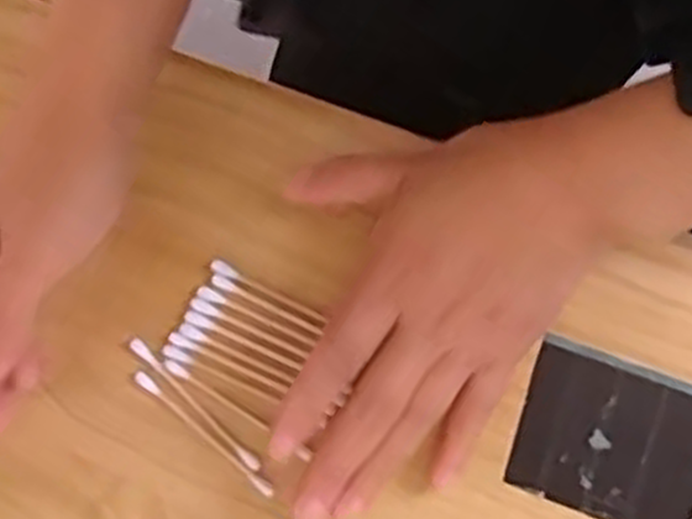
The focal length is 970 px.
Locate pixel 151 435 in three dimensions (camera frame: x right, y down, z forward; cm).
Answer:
(-7.7, 6.9, 39.1)

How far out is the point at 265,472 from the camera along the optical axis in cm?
38.4

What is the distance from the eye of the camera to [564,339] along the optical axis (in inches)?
15.17

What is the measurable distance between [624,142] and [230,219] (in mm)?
163

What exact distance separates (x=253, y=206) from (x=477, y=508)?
149 millimetres

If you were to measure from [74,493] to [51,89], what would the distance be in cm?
16.1

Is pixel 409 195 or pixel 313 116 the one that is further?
pixel 313 116

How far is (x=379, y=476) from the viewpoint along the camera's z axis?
361mm

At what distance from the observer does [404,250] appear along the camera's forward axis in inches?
13.89

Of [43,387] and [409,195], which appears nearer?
[409,195]

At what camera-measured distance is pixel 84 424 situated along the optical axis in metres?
0.391

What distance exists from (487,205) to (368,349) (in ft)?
0.221

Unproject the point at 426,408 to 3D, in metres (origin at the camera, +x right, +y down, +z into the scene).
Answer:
(0.030, 0.054, 0.360)

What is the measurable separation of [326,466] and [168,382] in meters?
0.076

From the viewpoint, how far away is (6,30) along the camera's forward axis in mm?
422

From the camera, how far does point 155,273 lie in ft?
1.298

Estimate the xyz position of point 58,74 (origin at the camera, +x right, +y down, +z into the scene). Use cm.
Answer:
(-9.7, -6.3, 32.6)

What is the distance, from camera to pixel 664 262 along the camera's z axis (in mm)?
385

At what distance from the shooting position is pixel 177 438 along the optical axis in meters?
0.391

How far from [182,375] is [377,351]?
0.084 meters
